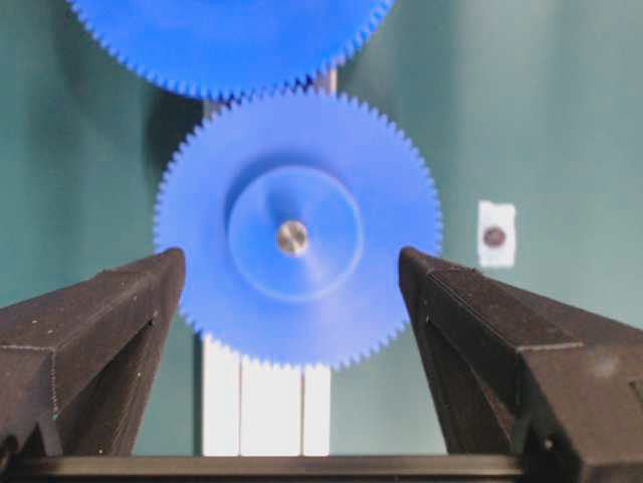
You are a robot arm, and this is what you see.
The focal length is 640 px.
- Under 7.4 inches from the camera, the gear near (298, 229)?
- No.
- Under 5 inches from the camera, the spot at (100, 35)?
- No.
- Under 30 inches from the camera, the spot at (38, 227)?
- Yes.
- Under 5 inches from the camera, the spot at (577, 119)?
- No.
